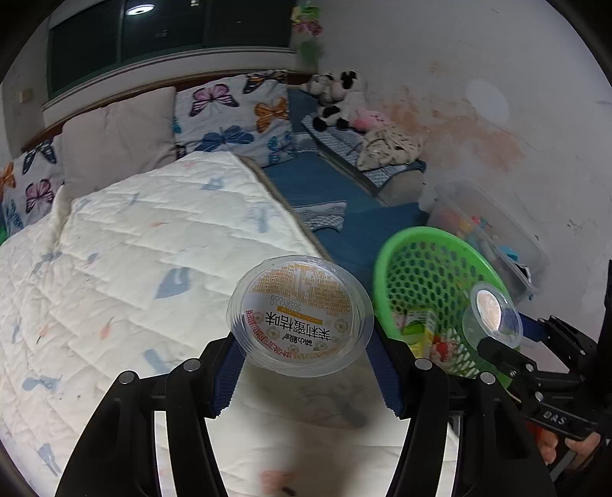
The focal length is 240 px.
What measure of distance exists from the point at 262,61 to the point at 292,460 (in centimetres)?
207.6

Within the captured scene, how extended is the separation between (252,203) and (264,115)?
2.745 ft

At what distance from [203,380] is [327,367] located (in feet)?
0.176

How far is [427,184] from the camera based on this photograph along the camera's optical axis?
0.917 metres

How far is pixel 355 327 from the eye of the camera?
11.0 centimetres

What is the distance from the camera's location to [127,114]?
618 mm

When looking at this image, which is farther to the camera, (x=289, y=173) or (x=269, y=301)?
(x=289, y=173)

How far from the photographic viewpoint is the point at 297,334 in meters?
0.105

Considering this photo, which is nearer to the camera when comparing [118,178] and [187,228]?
[187,228]

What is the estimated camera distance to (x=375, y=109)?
39.51 inches

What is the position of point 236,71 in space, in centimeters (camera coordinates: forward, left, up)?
(124.2, 49.2, 136.5)

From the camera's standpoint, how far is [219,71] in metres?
1.222

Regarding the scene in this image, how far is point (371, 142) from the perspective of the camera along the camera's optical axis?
2.883 feet

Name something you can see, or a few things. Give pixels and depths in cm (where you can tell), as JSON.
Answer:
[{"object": "clear plastic cup", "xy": [300, 315]}, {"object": "white quilt", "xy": [126, 268], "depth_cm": 22.7}, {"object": "clear storage box", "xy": [493, 237]}, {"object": "green basket", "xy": [386, 252], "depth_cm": 27.6}]

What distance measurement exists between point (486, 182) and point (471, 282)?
0.602 meters

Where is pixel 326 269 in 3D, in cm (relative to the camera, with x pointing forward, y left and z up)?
(13.0, -1.2, -0.5)

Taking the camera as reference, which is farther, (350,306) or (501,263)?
(501,263)

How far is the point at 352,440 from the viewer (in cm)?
14.7
